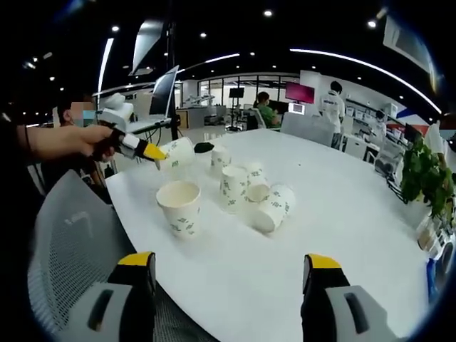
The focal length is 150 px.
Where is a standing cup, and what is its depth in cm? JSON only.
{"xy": [179, 206], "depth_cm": 20.2}
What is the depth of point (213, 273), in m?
0.20
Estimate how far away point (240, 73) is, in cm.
461.5
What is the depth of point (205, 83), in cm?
491.3
